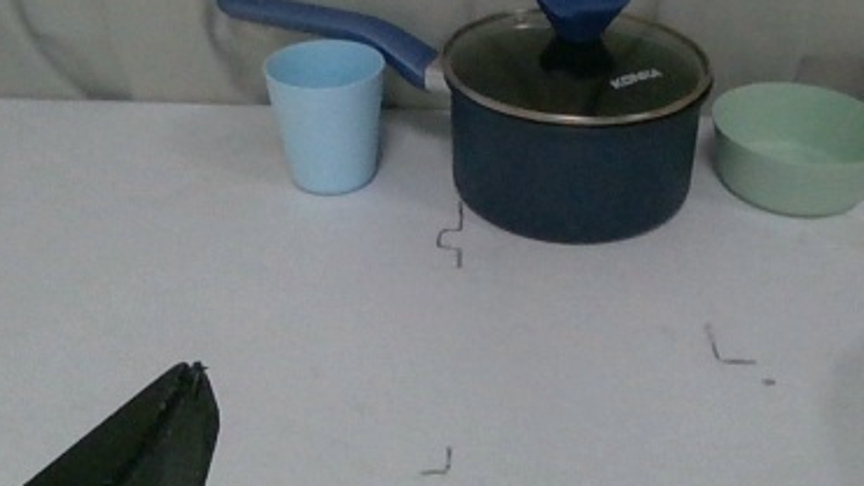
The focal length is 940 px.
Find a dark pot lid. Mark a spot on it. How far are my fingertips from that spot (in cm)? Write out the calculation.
Where the fingertips would meet: pixel (571, 373), depth ≈ 10.2 cm
Dark pot lid: pixel (643, 71), depth ≈ 57.2 cm
Forward = object depth - fingertip depth = 57.2 - 10.2 = 47.0 cm
Right of the fingertips ≈ 8.5 cm
Down from the fingertips ≈ -8.6 cm
Total distance = sqrt(forward^2 + right^2 + down^2) = sqrt(47.0^2 + 8.5^2 + (-8.6)^2) = 48.5 cm
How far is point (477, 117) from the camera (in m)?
0.56
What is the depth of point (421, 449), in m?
0.44
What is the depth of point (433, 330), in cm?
51.3
